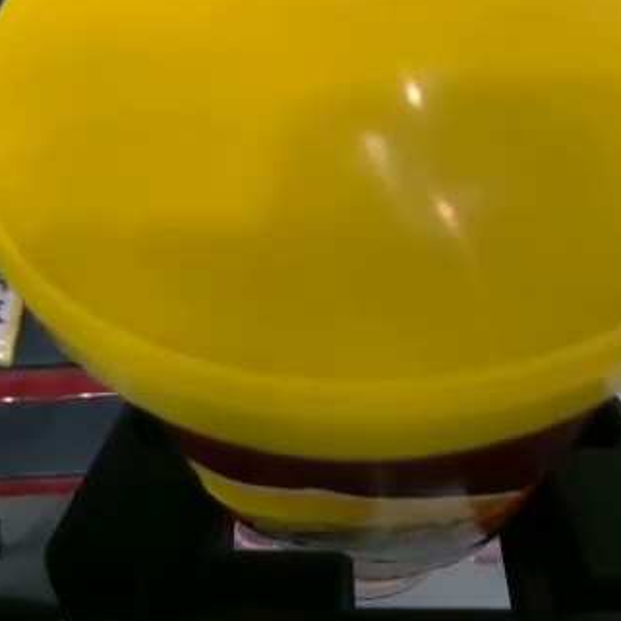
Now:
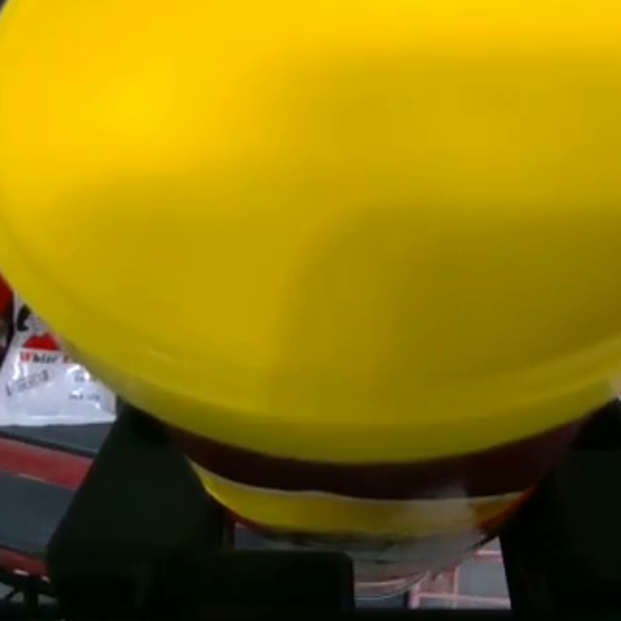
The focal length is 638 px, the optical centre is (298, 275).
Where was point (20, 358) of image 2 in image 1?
out of view
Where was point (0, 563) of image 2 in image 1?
out of view
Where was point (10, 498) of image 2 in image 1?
out of view
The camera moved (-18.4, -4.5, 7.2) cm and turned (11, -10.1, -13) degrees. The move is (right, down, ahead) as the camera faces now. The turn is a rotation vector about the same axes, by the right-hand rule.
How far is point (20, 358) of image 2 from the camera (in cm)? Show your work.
Same point in image 1: out of view, so can't triangulate
Estimated depth ≈ 66.7 cm
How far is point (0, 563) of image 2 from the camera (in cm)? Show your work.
Same point in image 1: out of view, so can't triangulate
Estimated depth ≈ 99.2 cm
